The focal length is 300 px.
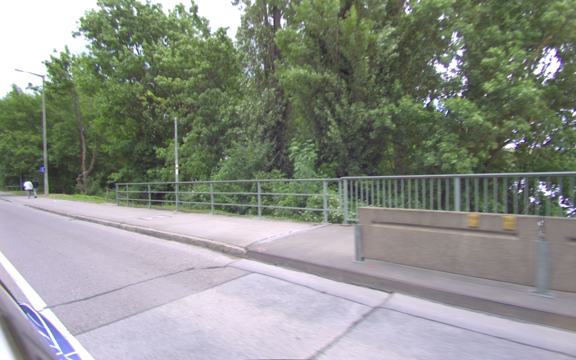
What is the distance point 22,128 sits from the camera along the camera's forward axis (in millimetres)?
33071

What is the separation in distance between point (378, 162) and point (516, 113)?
15.5ft

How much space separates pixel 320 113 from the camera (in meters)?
11.0

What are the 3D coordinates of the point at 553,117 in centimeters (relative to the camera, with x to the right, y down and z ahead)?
(840, -187, 933)

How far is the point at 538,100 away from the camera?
9.41m

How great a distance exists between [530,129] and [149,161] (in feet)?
72.5

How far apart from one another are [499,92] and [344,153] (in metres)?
4.94

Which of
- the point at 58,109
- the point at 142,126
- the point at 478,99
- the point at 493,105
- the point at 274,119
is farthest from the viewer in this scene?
the point at 58,109

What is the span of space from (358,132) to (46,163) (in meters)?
30.3

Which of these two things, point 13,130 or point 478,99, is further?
point 13,130

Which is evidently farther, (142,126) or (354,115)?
(142,126)

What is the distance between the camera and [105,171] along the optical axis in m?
33.6

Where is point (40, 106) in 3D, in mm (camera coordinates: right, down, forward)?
(-27893, -8138, 34360)

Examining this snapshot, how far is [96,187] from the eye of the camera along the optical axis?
30581 mm

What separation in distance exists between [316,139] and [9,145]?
34293 mm

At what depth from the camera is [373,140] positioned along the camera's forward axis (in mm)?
10839

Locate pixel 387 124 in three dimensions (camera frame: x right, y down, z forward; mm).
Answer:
(3405, -1728, 9839)

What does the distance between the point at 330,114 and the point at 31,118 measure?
37.0 m

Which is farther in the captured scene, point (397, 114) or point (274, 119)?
point (274, 119)

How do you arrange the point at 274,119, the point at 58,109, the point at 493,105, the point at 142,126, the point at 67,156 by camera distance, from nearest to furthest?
the point at 493,105, the point at 274,119, the point at 142,126, the point at 67,156, the point at 58,109

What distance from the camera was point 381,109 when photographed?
9.67 metres

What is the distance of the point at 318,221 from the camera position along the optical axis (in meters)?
8.09

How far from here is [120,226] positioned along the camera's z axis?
9.55 m
